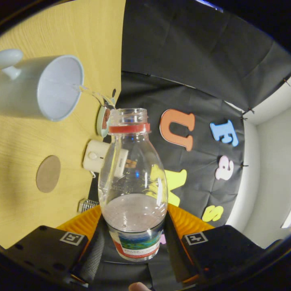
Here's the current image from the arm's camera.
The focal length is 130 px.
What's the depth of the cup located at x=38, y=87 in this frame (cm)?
7.5 centimeters
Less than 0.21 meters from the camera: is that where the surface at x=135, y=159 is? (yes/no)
yes
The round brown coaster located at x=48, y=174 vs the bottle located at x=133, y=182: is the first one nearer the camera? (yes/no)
no
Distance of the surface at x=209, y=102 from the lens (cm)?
110.4 centimeters
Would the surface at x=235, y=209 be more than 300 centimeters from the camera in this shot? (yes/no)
no
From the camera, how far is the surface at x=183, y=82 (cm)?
99.9 centimeters
